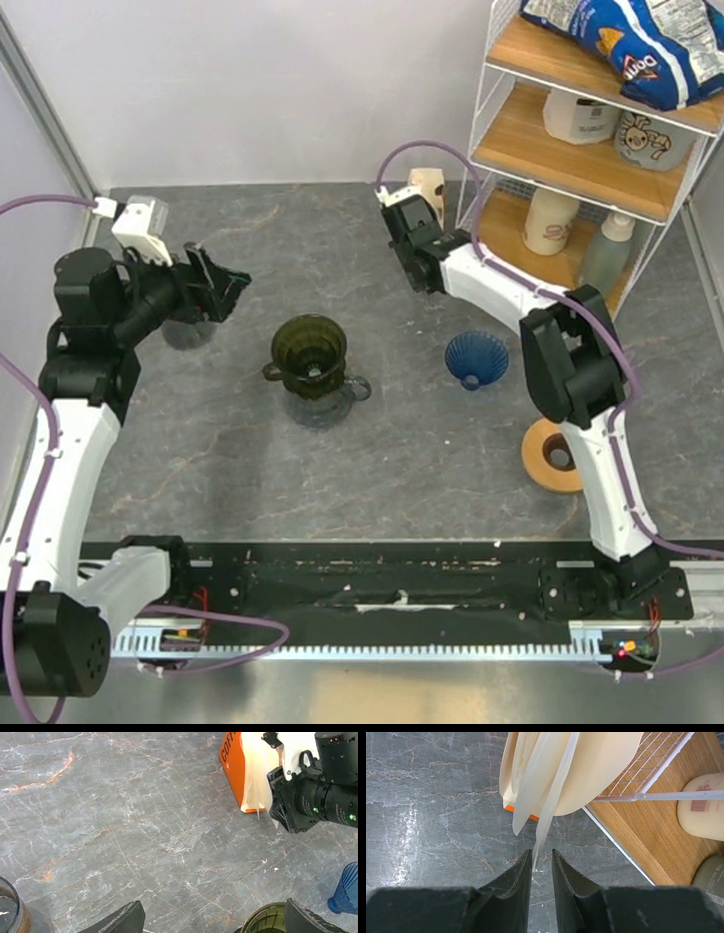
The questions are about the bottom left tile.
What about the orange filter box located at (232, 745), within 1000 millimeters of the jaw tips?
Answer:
yep
